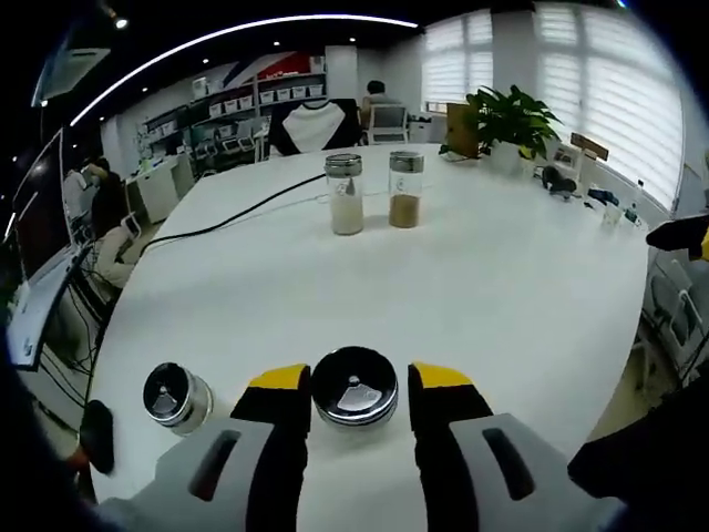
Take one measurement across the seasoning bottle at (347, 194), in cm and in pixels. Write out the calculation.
Real size ≈ 4.9 cm
Edge pixels: (329, 194), (361, 194)
Size in the image = 361 - 329 = 32 px
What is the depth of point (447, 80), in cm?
257.2
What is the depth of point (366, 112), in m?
2.272
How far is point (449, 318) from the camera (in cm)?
23.8
